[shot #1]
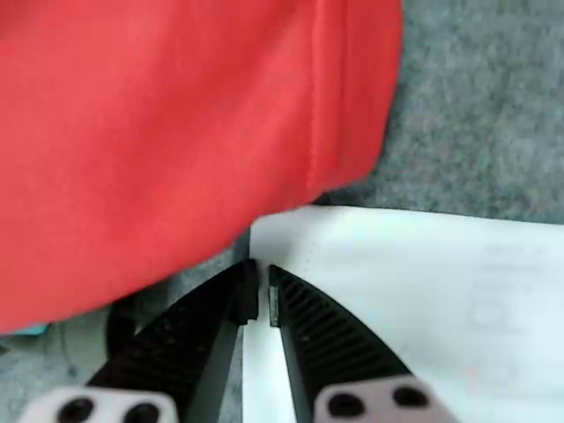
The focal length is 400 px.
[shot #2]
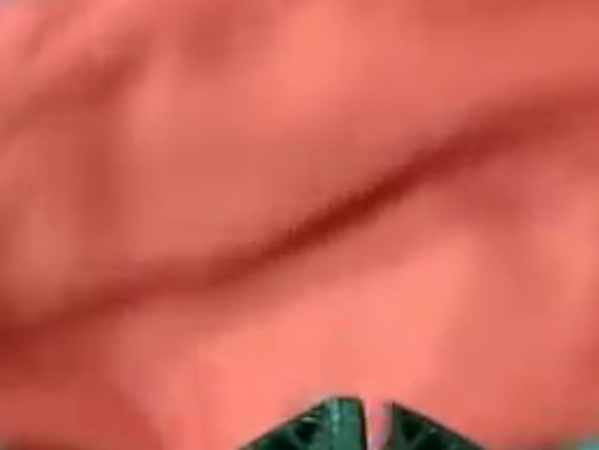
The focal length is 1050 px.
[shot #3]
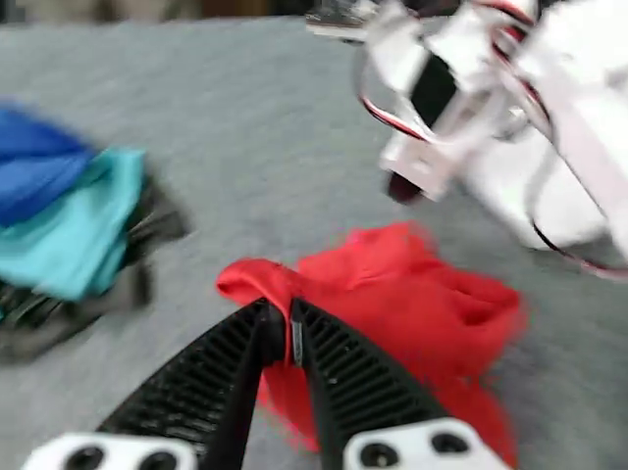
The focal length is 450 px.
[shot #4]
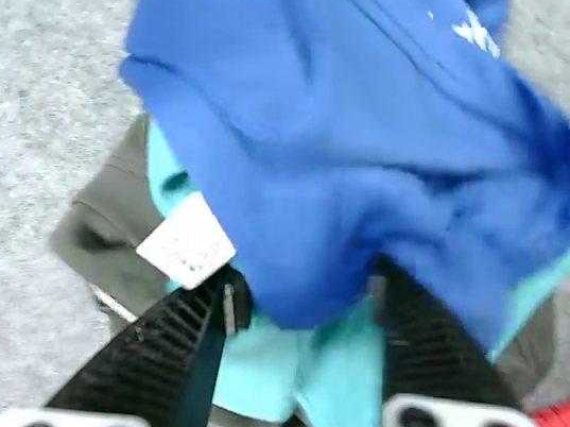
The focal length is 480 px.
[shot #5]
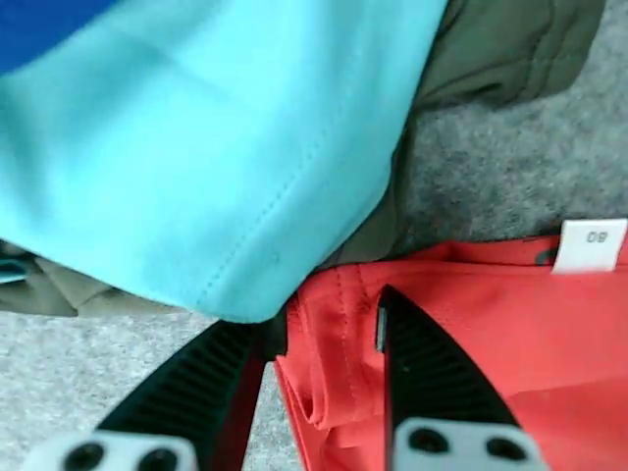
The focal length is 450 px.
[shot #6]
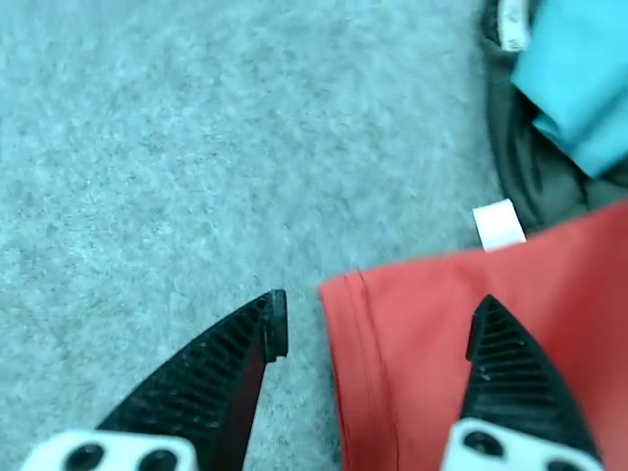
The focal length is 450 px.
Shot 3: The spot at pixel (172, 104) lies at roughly 17.7 in from the camera.
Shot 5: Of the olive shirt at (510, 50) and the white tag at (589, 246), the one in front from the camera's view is the olive shirt.
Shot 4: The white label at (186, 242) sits 4.7 in from the camera.
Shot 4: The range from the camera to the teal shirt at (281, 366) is 6.1 in.
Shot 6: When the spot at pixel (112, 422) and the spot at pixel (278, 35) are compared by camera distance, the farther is the spot at pixel (278, 35).
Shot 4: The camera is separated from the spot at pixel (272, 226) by 4.9 in.
